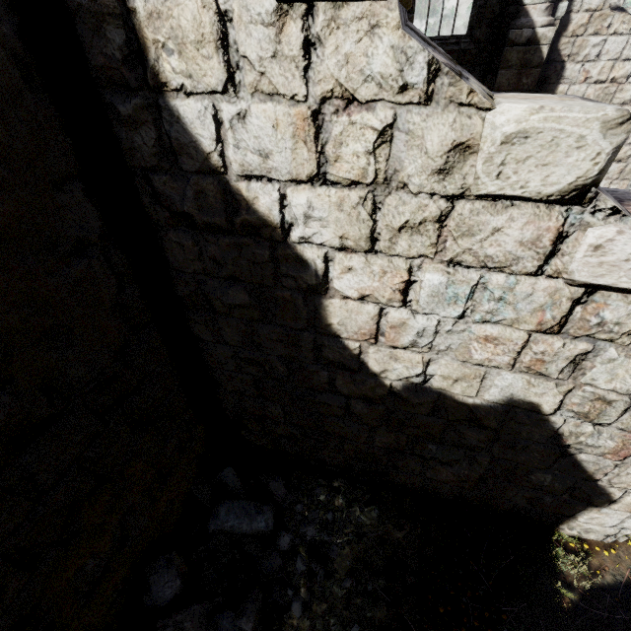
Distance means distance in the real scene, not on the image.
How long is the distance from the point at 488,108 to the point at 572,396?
2.49 meters

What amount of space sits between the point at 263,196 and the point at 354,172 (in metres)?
0.69

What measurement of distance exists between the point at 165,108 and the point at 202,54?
17.6 inches

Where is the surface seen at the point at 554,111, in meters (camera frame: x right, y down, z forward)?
(1.19, -1.01, 1.57)

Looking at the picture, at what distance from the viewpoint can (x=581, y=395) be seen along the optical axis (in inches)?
107

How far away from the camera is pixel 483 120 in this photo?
66.1 inches

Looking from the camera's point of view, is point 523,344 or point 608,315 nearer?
point 608,315

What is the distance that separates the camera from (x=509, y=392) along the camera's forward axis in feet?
9.58

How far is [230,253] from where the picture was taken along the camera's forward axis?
2723 mm

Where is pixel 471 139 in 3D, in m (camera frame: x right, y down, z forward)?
(0.87, -0.97, 1.75)

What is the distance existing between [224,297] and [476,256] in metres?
2.22

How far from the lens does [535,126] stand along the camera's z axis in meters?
1.61

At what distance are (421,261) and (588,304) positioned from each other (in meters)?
1.16

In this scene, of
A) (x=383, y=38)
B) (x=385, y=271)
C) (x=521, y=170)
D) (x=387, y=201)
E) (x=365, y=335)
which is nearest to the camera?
(x=383, y=38)

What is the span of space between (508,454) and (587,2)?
35.8 feet

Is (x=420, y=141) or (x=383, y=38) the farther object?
(x=420, y=141)

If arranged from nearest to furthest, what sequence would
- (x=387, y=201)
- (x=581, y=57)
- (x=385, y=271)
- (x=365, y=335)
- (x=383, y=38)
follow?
(x=383, y=38)
(x=387, y=201)
(x=385, y=271)
(x=365, y=335)
(x=581, y=57)

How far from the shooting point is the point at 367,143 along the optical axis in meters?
1.89

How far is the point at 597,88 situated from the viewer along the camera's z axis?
8.49 meters

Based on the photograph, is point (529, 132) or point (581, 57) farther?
point (581, 57)

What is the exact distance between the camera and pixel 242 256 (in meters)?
2.71

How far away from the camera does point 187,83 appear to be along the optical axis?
1938 mm

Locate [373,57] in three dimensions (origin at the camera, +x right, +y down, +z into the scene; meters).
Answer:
(0.30, -1.33, 1.63)
